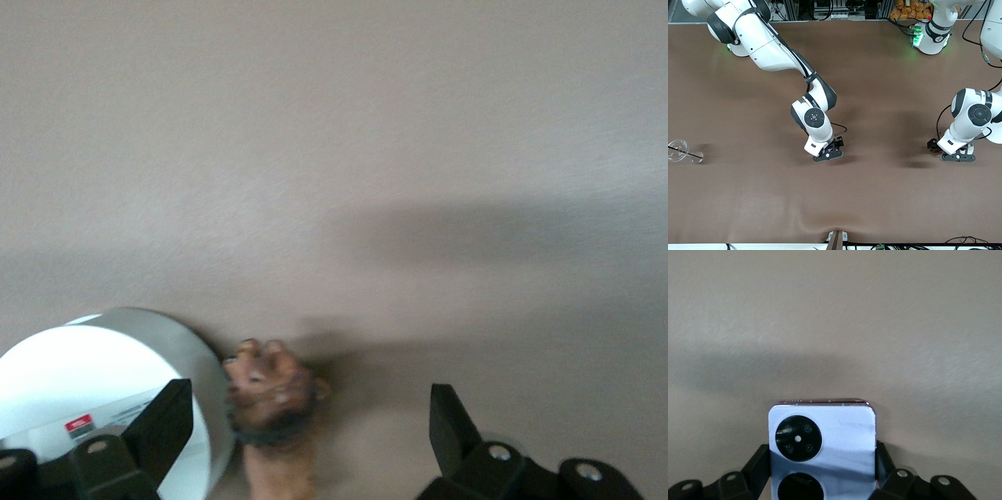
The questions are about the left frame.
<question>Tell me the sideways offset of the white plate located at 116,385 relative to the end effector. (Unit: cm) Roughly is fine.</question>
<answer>Left 9cm</answer>
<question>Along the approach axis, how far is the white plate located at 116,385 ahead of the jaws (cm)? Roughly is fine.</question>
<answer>Approximately 2cm</answer>
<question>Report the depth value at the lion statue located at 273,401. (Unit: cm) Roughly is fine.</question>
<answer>Approximately 14cm</answer>
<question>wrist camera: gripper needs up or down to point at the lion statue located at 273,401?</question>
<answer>Up</answer>
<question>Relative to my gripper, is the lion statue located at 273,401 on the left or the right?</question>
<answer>Left</answer>
